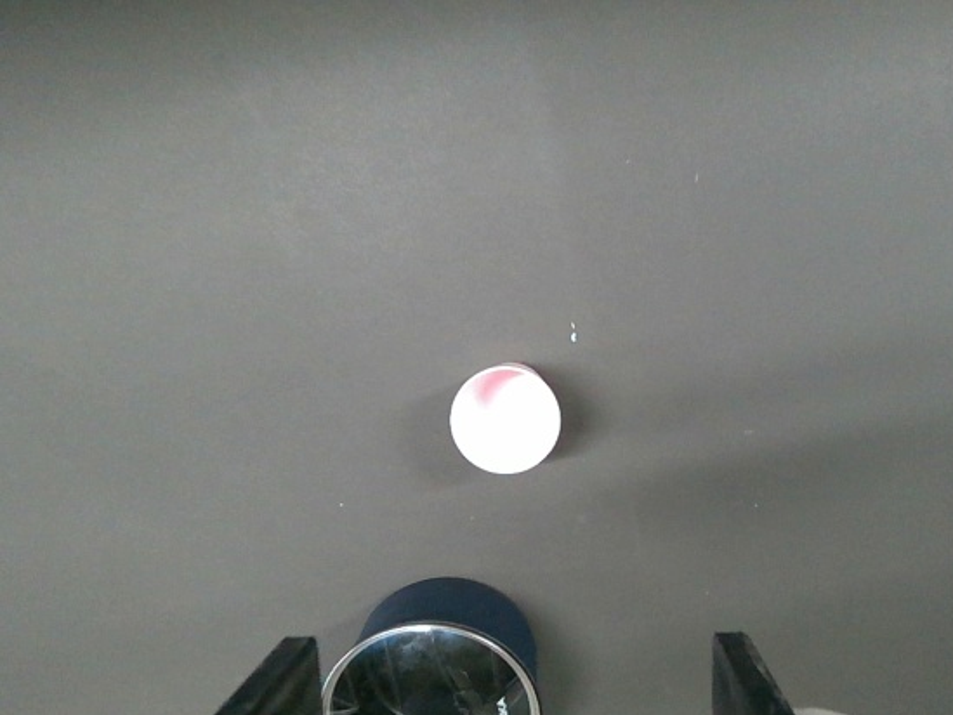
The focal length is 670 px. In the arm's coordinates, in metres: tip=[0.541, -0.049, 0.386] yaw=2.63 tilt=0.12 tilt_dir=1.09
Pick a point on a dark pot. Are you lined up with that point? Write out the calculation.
Dark pot: at (436, 696)
Going straight down, the gripper lands at: (544, 419)
Offset right in the picture ≈ -0.087 m
Offset up in the picture ≈ -0.212 m
Picture right, in the arm's axes = (cos(yaw), sin(yaw)) = (cos(2.63), sin(2.63)) = (-0.872, 0.490)
Picture up, in the arm's axes = (-sin(yaw), cos(yaw)) = (-0.490, -0.872)
Move = offset right × picture right + offset up × picture up = -0.087 × (-0.872, 0.490) + (-0.212) × (-0.490, -0.872) = (0.180, 0.142) m
Goal = tip + move = (0.541, -0.049) + (0.180, 0.142) = (0.721, 0.093) m
Length of the move = √(0.180² + 0.142²) = 0.229 m
Lined up (within 0.02 m)? 0.229 ≥ 0.02, so no
